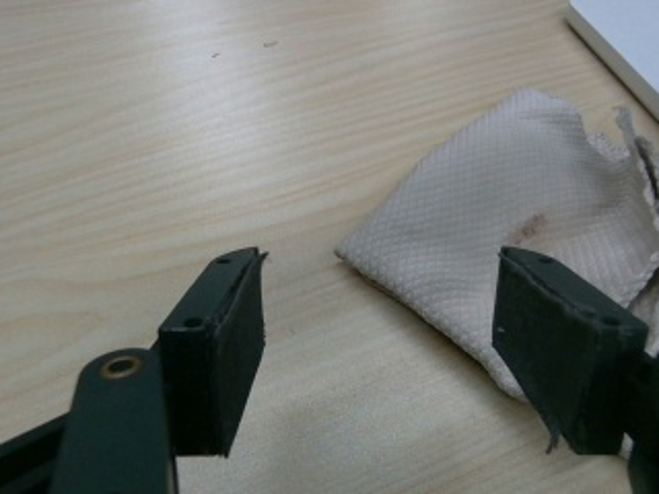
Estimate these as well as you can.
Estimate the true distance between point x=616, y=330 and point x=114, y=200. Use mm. Around 189 millimetres.
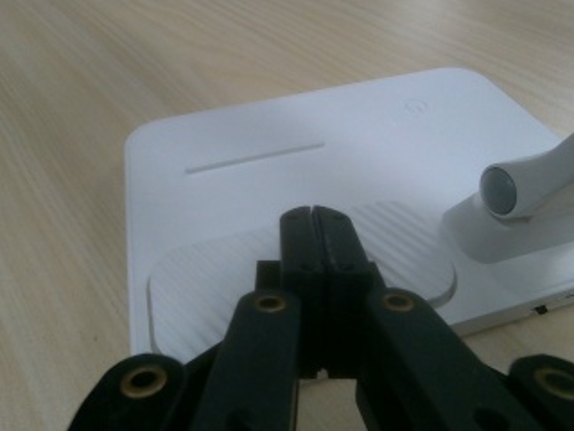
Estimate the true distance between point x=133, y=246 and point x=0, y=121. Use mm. Around 128 millimetres.
